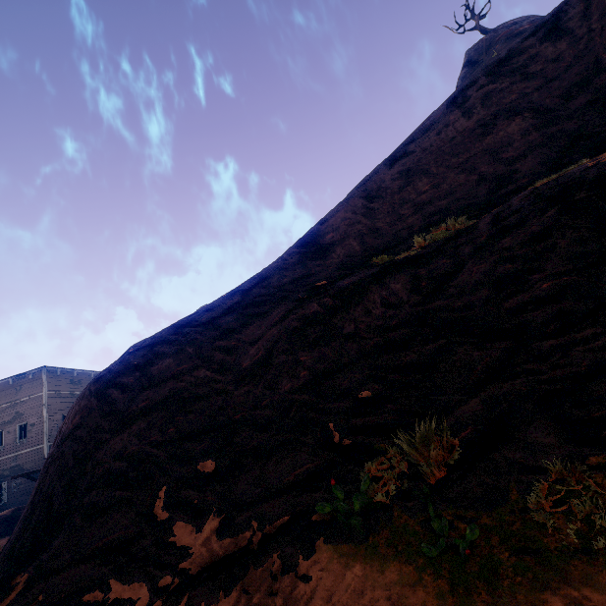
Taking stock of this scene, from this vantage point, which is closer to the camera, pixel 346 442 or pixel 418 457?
pixel 418 457

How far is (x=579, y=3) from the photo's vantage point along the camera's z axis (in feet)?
33.4

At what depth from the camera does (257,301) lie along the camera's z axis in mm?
9911

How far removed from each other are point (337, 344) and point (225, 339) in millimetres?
3604

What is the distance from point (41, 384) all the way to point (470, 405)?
1263 inches

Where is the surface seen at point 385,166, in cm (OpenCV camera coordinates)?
(342, -567, 1309)

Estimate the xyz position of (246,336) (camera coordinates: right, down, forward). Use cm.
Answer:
(-155, 91, 852)

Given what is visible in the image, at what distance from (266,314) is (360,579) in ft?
21.8

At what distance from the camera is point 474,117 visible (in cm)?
1101

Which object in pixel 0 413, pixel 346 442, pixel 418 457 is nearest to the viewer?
pixel 418 457

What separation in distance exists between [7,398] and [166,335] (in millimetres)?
25726

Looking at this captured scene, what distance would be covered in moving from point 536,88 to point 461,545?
1320cm

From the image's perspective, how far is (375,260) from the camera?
891 centimetres

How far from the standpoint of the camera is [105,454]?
671cm

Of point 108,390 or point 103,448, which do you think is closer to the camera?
point 103,448

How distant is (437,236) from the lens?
863 cm

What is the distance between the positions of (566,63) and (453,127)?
3329 millimetres

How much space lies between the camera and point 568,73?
9699mm

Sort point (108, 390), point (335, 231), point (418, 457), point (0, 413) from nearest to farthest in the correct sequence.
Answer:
point (418, 457) < point (108, 390) < point (335, 231) < point (0, 413)

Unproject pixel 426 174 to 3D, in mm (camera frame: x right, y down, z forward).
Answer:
(4417, -4598, 11283)

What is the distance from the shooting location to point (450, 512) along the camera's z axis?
3118mm

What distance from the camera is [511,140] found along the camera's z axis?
32.2ft
